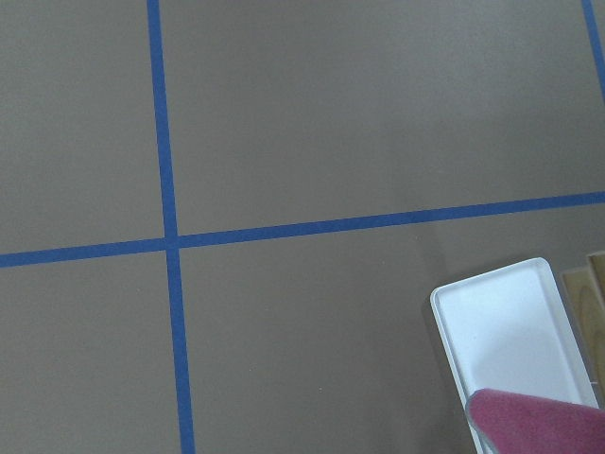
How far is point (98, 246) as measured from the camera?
1.121 feet

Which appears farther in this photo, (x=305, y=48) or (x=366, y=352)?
(x=305, y=48)

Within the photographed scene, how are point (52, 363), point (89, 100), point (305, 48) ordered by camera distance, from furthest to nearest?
1. point (305, 48)
2. point (89, 100)
3. point (52, 363)

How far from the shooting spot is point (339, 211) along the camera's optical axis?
36.3cm

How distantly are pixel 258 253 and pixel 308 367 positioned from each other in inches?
3.82

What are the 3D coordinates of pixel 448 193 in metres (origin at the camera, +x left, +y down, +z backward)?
(-0.124, -0.031, -0.375)

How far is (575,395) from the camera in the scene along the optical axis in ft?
1.169

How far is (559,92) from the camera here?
15.68 inches

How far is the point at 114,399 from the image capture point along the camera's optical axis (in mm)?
327

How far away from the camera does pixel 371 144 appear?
0.374 meters

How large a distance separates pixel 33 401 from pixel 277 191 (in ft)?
0.788

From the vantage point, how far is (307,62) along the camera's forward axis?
0.379 meters

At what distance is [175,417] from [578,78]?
45.2 centimetres

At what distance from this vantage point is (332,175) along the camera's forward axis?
1.204 feet

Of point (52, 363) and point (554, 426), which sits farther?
point (52, 363)

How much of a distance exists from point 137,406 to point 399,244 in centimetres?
23.8

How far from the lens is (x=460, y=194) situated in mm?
375

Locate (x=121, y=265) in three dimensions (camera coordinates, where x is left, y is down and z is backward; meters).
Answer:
(0.141, 0.028, -0.341)

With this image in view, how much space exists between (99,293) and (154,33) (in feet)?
0.719

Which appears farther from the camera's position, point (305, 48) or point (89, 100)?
point (305, 48)

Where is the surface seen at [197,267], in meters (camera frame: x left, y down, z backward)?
(0.083, 0.030, -0.346)

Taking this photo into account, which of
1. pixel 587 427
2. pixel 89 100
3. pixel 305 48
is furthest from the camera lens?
pixel 305 48

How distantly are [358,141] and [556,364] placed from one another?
24.6 cm
